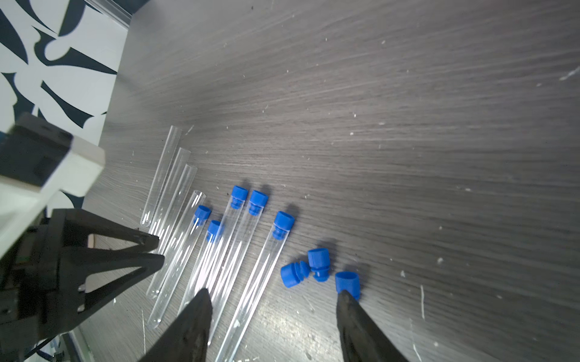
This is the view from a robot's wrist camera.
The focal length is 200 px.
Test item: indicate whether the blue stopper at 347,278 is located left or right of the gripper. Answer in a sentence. To line up with the blue stopper at 347,278, the gripper must shift right.
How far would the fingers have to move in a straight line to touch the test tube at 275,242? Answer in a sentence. The straight-line distance between the gripper tips and the test tube at 275,242 is 0.091 m.
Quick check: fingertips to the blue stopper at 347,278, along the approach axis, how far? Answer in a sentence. Moving straight along its axis, the tool tip reaches the level of the blue stopper at 347,278 after 0.033 m.
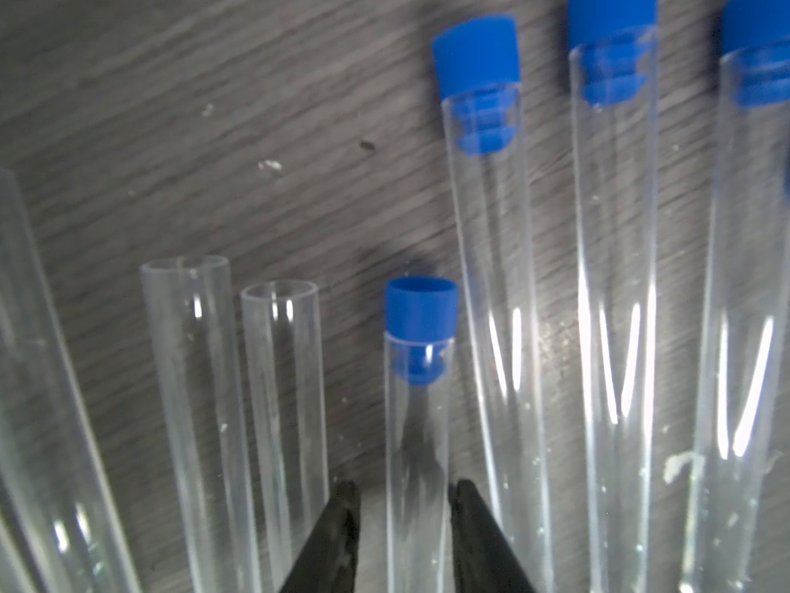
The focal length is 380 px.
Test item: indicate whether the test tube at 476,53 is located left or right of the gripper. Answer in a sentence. To line up with the test tube at 476,53, the gripper must shift right.
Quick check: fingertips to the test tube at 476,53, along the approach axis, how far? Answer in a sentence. Moving straight along its axis, the tool tip reaches the level of the test tube at 476,53 after 0.019 m.
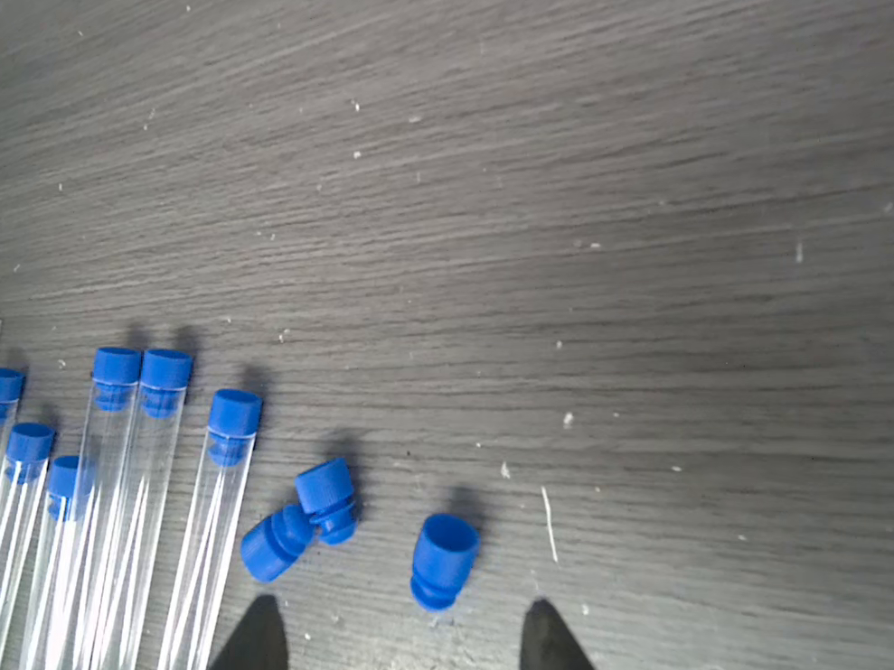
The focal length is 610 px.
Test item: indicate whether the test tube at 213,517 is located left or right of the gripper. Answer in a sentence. To line up with the test tube at 213,517, the gripper must shift left.
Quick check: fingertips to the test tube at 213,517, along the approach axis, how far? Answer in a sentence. Moving straight along its axis, the tool tip reaches the level of the test tube at 213,517 after 0.092 m.
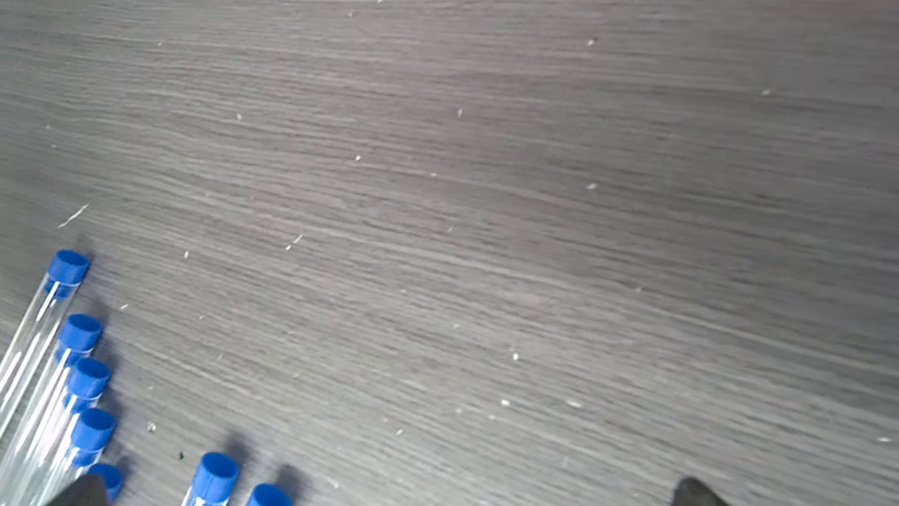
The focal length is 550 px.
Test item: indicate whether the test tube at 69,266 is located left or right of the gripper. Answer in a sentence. To line up with the test tube at 69,266, the gripper must shift left.
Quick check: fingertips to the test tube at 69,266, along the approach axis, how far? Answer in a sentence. Moving straight along its axis, the tool tip reaches the level of the test tube at 69,266 after 0.168 m.
